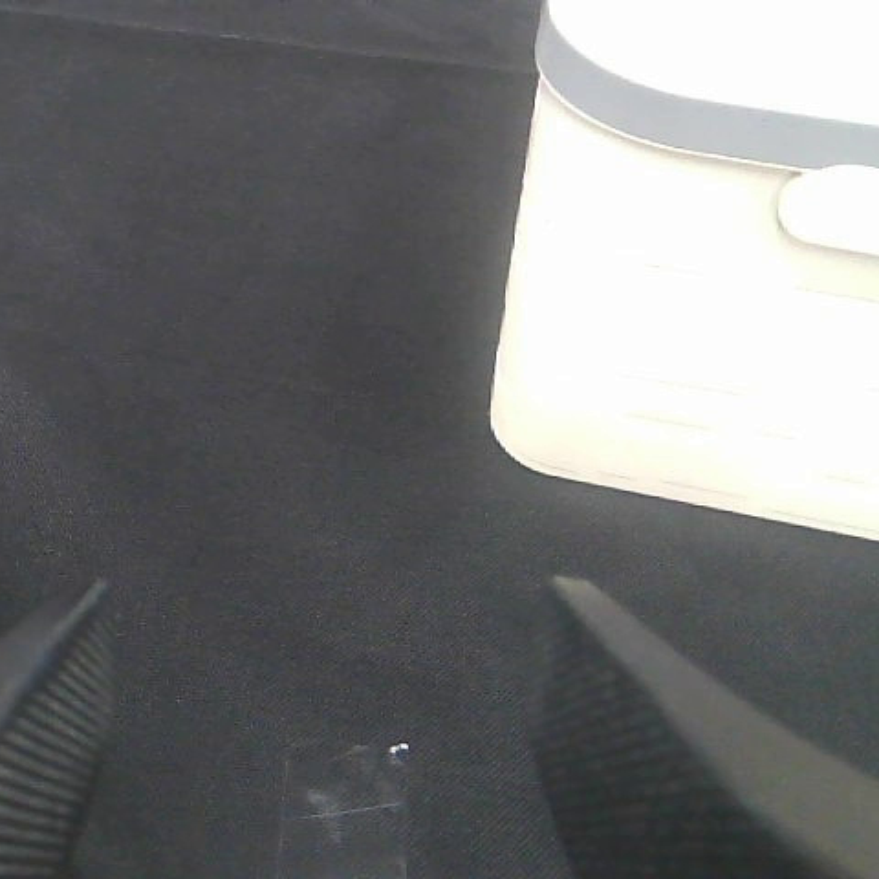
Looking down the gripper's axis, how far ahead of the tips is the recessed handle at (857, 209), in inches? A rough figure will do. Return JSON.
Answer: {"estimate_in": 7}
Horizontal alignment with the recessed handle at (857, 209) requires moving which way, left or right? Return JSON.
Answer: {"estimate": "right"}
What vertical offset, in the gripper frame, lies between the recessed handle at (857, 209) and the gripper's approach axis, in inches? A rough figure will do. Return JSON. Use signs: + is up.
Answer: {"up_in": 1}
